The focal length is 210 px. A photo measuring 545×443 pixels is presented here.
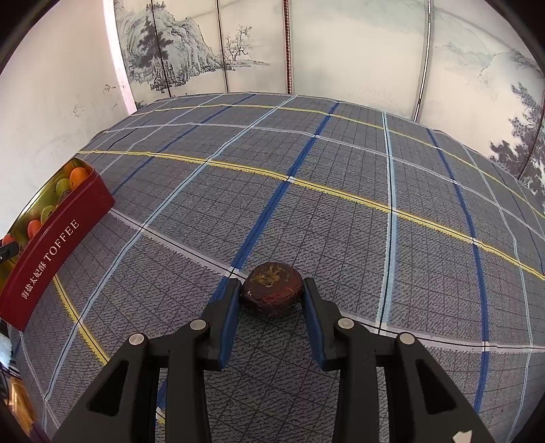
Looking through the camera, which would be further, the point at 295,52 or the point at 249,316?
the point at 295,52

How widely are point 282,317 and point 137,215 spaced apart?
0.17m

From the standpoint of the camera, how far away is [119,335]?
106 millimetres

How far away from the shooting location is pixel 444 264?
12.9 centimetres

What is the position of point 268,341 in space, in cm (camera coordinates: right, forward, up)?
(-0.1, 10.9, -6.3)

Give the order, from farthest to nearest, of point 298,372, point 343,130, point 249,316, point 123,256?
1. point 343,130
2. point 123,256
3. point 249,316
4. point 298,372

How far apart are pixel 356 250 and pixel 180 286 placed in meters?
0.13

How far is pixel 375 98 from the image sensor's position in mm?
571

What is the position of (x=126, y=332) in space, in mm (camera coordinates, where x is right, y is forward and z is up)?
(-101, 108, -70)

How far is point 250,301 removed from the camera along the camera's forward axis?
10.2 centimetres

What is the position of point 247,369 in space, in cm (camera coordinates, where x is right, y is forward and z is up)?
(-1.3, 9.8, -7.6)

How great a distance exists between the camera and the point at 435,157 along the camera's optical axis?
240 mm

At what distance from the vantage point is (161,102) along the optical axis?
0.54m

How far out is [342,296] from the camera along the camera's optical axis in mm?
123

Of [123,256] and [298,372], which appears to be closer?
[298,372]

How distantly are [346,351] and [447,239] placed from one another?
0.538 ft

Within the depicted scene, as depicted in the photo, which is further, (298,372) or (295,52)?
(295,52)

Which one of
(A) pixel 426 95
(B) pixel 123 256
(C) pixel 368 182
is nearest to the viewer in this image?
(B) pixel 123 256

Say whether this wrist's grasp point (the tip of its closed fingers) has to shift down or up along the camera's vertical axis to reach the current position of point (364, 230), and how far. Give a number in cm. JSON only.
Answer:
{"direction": "up", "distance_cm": 3.8}

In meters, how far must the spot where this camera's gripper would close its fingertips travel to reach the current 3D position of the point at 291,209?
0.07

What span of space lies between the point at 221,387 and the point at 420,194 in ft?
0.81

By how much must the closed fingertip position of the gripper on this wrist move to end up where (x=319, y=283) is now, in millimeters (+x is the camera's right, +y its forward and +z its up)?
(30, 2, 3)

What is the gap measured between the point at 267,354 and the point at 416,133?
16.57 inches

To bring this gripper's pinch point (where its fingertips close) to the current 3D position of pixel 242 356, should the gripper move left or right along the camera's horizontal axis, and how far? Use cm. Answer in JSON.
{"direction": "left", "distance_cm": 1.7}

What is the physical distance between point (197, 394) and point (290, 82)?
0.89 meters

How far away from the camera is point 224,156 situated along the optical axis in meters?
0.24

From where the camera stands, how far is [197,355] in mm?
60
